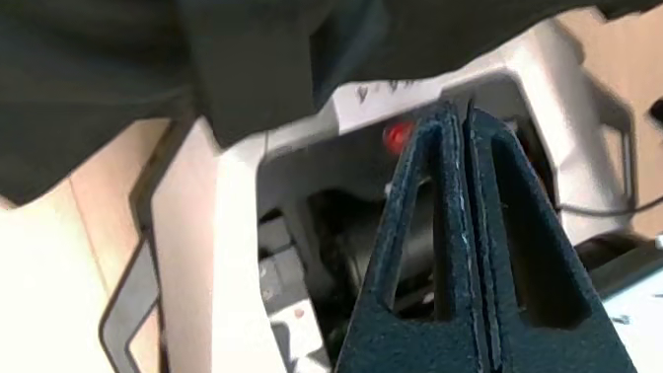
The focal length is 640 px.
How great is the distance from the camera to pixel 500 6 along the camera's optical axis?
253 mm

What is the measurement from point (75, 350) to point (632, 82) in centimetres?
81.6

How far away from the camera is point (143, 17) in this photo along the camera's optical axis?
14.9 centimetres

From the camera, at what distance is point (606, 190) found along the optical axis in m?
0.652

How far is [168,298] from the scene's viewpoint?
0.556 metres

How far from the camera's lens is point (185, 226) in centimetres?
52.7

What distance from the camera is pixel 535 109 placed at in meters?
0.598

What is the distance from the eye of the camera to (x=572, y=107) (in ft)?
2.005

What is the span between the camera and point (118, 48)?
154 millimetres

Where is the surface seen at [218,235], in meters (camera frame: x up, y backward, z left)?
(-0.038, -0.525, 0.088)

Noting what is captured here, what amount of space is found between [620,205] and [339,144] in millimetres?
334

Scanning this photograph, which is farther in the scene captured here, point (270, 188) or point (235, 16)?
point (270, 188)

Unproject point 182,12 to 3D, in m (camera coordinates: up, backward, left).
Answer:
(0.034, -0.127, 0.029)

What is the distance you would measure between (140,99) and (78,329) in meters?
0.646

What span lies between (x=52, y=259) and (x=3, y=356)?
115 mm

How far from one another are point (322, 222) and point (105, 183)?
253 mm

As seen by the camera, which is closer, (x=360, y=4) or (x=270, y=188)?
(x=360, y=4)

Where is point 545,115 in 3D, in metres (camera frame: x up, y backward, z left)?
(0.068, -0.602, -0.207)

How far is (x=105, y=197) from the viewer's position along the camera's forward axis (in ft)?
2.364

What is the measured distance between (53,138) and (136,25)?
0.051 metres

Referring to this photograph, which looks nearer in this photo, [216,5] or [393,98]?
[216,5]
